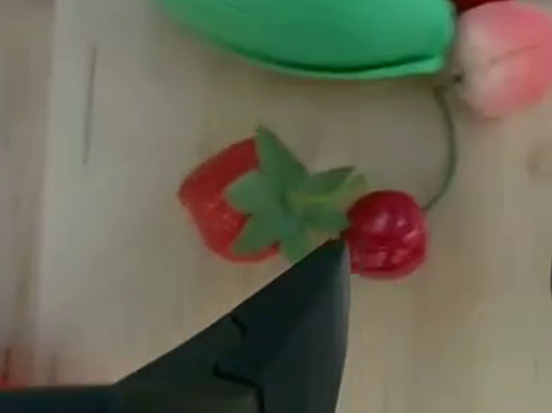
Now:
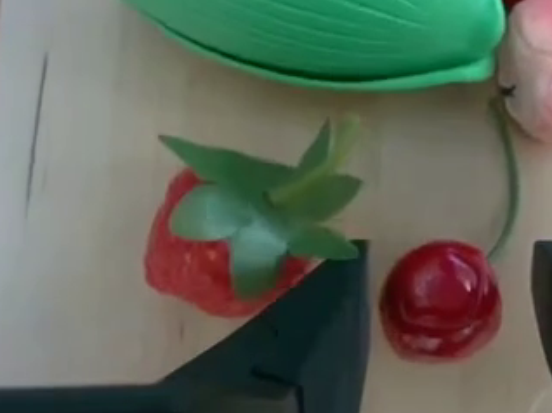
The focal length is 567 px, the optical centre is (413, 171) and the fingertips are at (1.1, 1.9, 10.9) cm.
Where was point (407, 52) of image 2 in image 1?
[378, 51]
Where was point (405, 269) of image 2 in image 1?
[358, 209]
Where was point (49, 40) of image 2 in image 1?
[95, 37]
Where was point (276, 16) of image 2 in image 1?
[282, 24]
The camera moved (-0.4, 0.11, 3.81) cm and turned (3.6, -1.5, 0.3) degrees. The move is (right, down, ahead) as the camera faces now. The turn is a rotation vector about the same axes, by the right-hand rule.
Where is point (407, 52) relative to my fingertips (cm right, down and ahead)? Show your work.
In image 1: (378, 51)
Lens distortion: small
Corrected for the turn = (378, 51) rotated by (-3.6, 1.5, -0.3) degrees = (393, 88)
Shift in y = 88 - 52 = 36 px
Pixels from centre = 88 - 171 = -83 px
Depth = (focal length · move down - pixels from centre · move ahead) / shift = (567 · 0.11 - (-83) · 3.81) / 36 = (62.37 - (-316.23)) / 36 = 378.6 / 36 = 10.5 cm
Right of the camera = (x - centre x) · depth / focal length = (407 - 413) · 10.5 / 567 = -0.1 cm
Down from the camera = (y - centre y) · depth / focal length = (52 - 171) · 10.5 / 567 = -2.2 cm
From the fingertips = (right, down, depth) - fingertips = (-0.1, -2.2, 10.5) - (1.1, 1.9, 10.9) = (-1.2, -4.1, -0.4) cm
Between the fingers? no
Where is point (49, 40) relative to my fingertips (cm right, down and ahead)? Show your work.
In image 1: (95, 37)
Lens distortion: small
Corrected for the turn = (95, 37) rotated by (-3.6, 1.5, -0.3) degrees = (117, 77)
Shift in x = 117 - 49 = 68 px
Pixels from centre = 117 - 413 = -296 px
Depth = (focal length · move right - pixels from centre · move ahead) / shift = (567 · (-0.4) - (-296) · 3.81) / 68 = (-226.8 - (-1127.76)) / 68 = 900.96 / 68 = 13.2 cm
Right of the camera = (x - centre x) · depth / focal length = (49 - 413) · 13.2 / 567 = -8.5 cm
Down from the camera = (y - centre y) · depth / focal length = (40 - 171) · 13.2 / 567 = -3.0 cm
From the fingertips = (right, down, depth) - fingertips = (-8.5, -3.0, 13.2) - (1.1, 1.9, 10.9) = (-9.6, -4.9, 2.3) cm
Between the fingers? no
